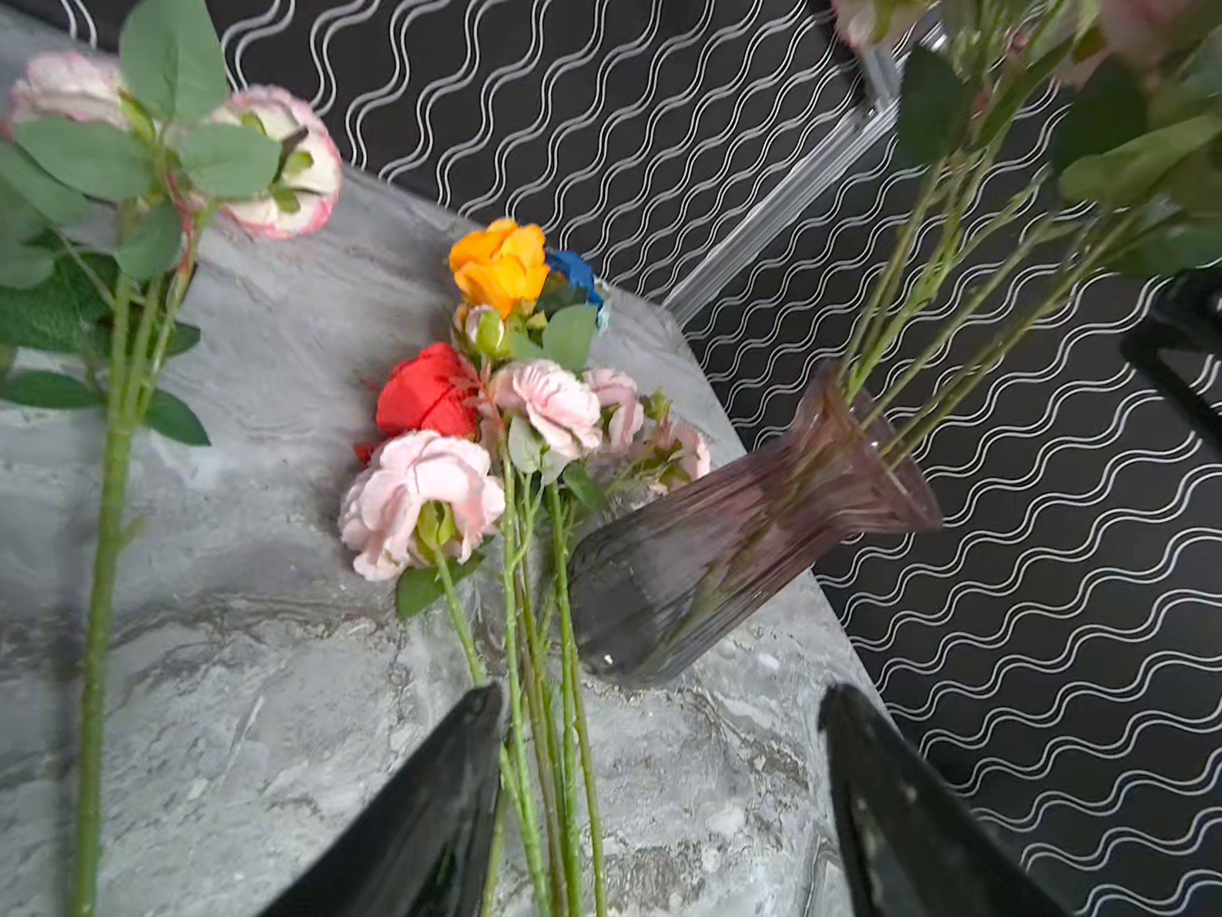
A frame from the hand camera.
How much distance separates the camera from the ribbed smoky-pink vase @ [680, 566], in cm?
About 29 centimeters from the camera.
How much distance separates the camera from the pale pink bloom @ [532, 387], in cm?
About 28 centimeters from the camera.
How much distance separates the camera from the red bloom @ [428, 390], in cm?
About 29 centimeters from the camera.
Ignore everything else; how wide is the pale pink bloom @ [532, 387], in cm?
4 centimeters wide.
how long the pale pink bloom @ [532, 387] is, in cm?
Roughly 7 centimeters.
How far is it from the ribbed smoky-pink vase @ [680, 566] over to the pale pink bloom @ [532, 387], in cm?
That's roughly 12 centimeters.
